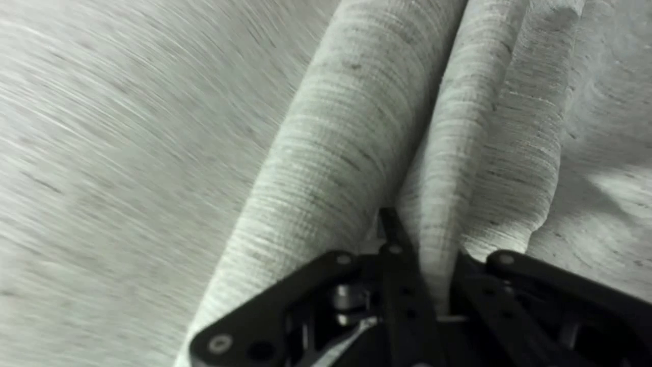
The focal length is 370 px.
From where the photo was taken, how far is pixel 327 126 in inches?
5.76

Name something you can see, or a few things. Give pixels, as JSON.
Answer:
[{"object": "curtain", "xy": [326, 163]}]

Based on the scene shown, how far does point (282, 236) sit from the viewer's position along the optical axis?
13.4 centimetres

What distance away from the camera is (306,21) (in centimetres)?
31.5

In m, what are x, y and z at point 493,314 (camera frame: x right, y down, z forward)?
(0.039, 0.030, 0.088)

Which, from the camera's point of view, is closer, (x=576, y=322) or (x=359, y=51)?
(x=576, y=322)

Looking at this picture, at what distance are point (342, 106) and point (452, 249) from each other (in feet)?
0.223

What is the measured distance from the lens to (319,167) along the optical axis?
0.142 meters

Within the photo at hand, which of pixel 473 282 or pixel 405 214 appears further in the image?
pixel 405 214

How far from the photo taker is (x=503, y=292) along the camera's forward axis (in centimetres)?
9.7

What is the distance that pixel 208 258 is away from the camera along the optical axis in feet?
0.857

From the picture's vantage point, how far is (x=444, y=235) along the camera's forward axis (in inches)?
4.91

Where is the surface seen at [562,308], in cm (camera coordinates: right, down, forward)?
(6.5, 3.4, 10.4)

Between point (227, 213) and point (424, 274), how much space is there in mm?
188

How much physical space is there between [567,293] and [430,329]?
4.7 cm

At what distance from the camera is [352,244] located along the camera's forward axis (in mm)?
146

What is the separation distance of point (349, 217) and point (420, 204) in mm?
28
